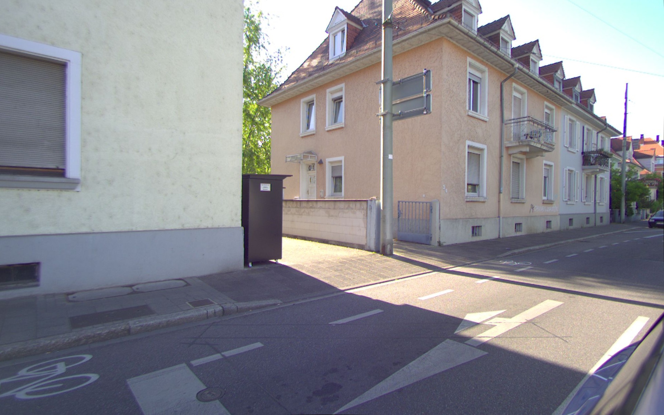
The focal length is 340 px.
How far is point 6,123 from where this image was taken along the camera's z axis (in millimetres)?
4997

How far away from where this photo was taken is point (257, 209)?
24.8 ft

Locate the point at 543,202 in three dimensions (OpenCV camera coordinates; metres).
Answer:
(11.65, -0.06, 18.49)

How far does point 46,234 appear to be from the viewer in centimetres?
514

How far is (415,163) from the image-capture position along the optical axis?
12971 millimetres

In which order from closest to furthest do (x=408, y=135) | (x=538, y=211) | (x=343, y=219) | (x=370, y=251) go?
(x=370, y=251) → (x=343, y=219) → (x=408, y=135) → (x=538, y=211)

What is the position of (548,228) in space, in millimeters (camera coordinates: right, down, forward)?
(12160, 1338, 18867)

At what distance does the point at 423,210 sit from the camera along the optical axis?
41.1ft

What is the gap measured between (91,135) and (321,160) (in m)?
12.2

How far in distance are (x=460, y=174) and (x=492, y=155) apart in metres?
2.68

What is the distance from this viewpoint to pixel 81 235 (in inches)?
213

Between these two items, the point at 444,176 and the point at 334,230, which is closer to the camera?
the point at 334,230

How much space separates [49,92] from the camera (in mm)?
5306

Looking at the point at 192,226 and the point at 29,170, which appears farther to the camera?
the point at 192,226

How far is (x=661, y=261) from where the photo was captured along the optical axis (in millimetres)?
9421

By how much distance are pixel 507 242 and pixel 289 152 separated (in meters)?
11.8

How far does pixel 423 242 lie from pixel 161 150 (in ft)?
29.4

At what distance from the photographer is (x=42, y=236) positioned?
512 centimetres

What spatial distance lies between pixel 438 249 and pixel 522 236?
6.67 m

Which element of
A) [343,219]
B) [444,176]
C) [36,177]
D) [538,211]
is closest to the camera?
[36,177]

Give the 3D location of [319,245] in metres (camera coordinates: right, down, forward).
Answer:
(-0.24, 1.25, 10.62)

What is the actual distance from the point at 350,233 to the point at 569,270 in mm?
5668

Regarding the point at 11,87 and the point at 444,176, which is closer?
the point at 11,87
